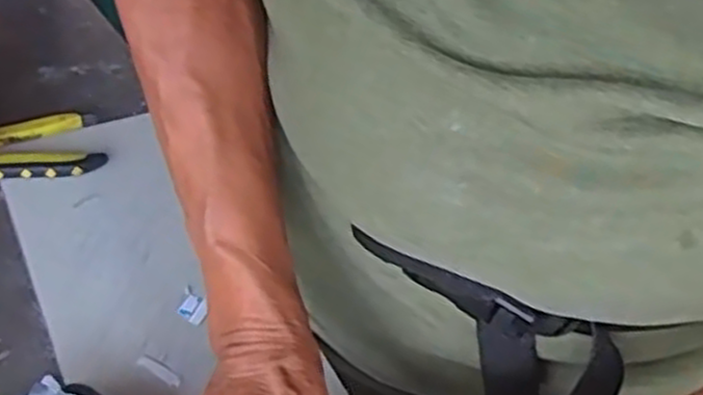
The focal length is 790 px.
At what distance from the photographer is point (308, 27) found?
13.58 inches

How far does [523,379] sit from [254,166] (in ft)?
0.525

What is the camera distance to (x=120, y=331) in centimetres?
44.4

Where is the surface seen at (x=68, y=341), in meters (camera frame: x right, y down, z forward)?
(-0.159, 0.081, 0.432)

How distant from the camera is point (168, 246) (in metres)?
0.494

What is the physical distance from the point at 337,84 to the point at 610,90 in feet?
0.357

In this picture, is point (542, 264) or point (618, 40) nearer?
point (618, 40)

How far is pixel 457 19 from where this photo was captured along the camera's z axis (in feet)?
0.954

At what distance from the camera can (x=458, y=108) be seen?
30.1cm

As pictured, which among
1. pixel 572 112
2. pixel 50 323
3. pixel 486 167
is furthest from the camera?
pixel 50 323

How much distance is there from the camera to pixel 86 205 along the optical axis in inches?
20.08

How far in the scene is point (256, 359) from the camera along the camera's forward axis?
0.342m

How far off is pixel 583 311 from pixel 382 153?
9.7 cm

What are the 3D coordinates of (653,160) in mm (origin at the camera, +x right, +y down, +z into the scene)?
(97, -13, 283)

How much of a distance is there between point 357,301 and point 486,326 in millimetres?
70

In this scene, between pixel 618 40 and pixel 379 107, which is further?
pixel 379 107

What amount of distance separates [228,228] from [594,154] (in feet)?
0.512

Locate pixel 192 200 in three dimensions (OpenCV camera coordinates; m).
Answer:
(-0.075, 0.001, 0.368)

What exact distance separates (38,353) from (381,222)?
220 mm

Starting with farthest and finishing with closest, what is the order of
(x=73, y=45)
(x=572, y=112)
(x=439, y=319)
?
(x=73, y=45) > (x=439, y=319) > (x=572, y=112)

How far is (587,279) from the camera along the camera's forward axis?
31.9 centimetres

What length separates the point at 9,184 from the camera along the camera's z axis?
1.662 feet

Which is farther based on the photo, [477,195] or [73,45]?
[73,45]
